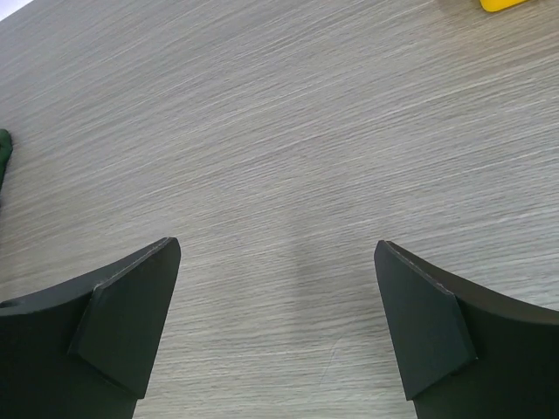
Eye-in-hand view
Question: i need the depth for the spot at pixel 30,251
Tell me briefly.
Answer: Depth: 0.401 metres.

Question: Identify whichever of the spot at pixel 126,163 and the spot at pixel 460,326 lies farther from the camera. Tell me briefly.
Answer: That's the spot at pixel 126,163.

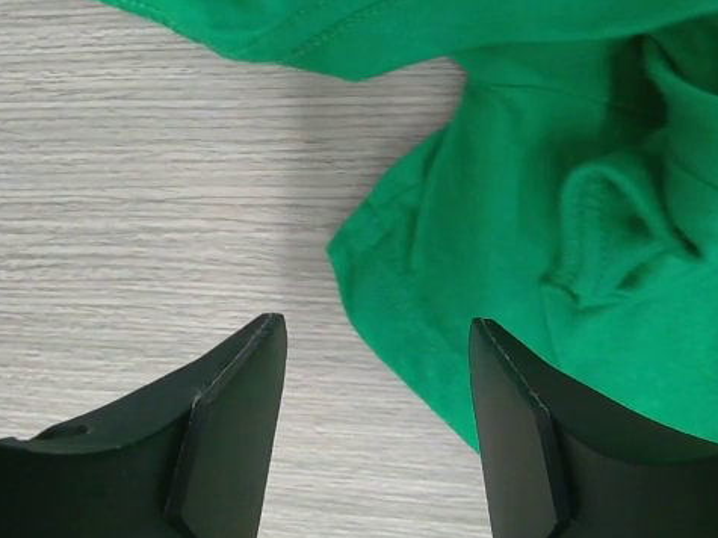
Question: i need the depth for the spot at pixel 603,313
Tell me briefly.
Answer: Depth: 0.174 metres.

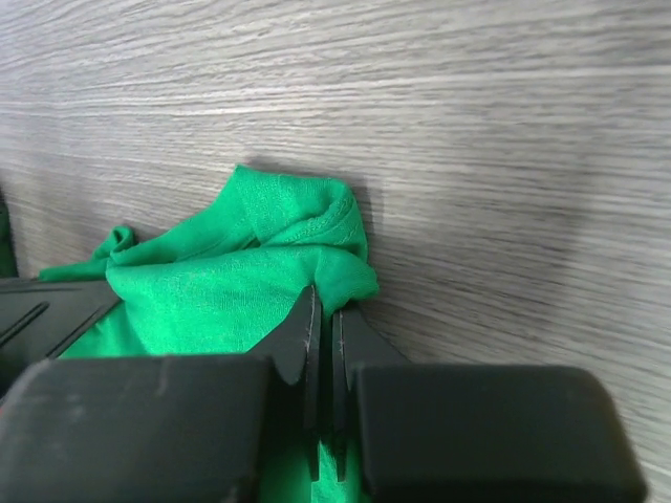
Question: i need the depth for the spot at pixel 619,373
Tell me briefly.
Answer: Depth: 0.108 metres.

